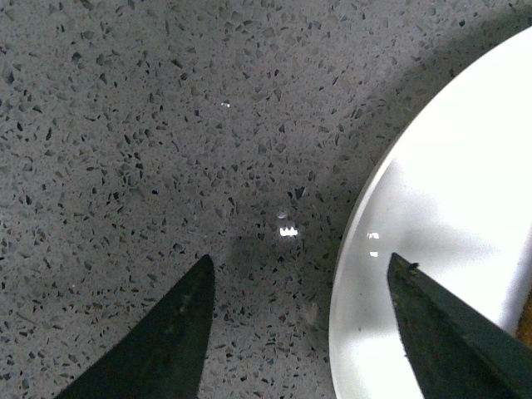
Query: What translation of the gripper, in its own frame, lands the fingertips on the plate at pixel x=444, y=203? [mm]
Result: 51 right, 11 up and 19 forward
